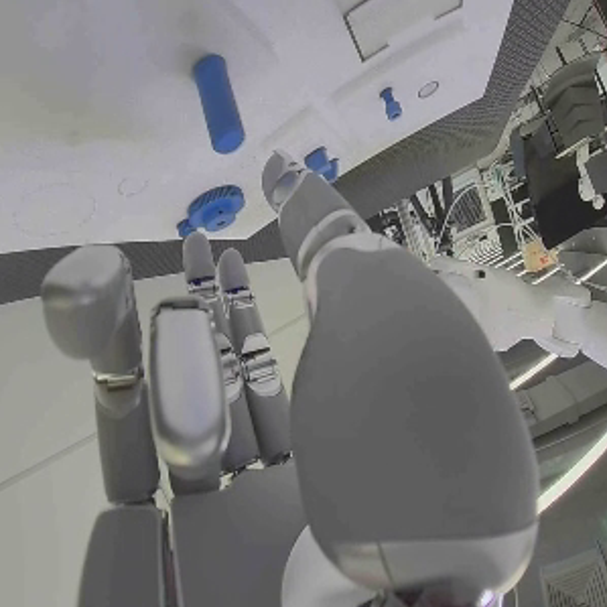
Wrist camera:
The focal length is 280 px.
> Locate a short blue peg and estimate the distance from the camera (mm). Return JSON.
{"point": [214, 102], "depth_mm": 109}
> Between the point at (216, 63) and the point at (305, 92), which is further from where the shot was taken? Return JSON.
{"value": "point at (305, 92)"}
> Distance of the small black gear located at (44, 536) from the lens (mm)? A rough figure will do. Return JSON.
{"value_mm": null}
> Which one is closer up, the point at (143, 268) or the point at (260, 72)? Return JSON.
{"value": "point at (260, 72)"}
> How much further away from here is the point at (370, 165) than the blue gear located at (214, 206) (mm)? A rough figure will do. Return JSON.
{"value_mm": 108}
